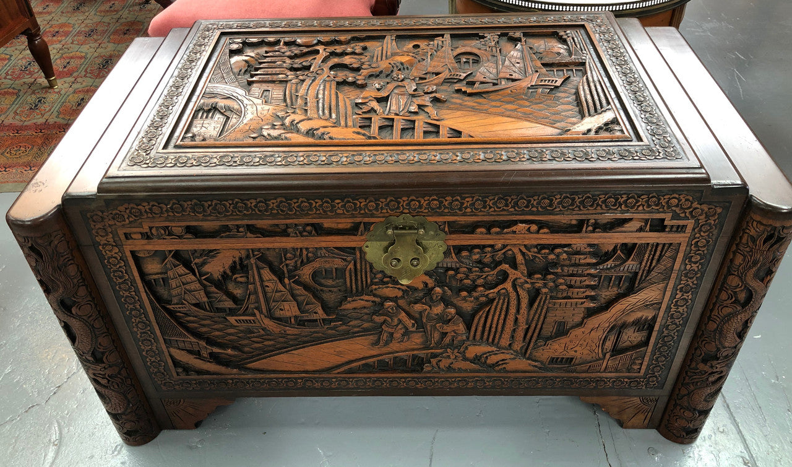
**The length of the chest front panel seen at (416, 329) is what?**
82 centimeters

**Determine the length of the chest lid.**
76 centimeters

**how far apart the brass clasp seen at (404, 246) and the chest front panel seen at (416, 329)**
17 centimeters

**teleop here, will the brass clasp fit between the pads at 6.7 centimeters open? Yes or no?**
No

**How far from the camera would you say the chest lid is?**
128 centimeters

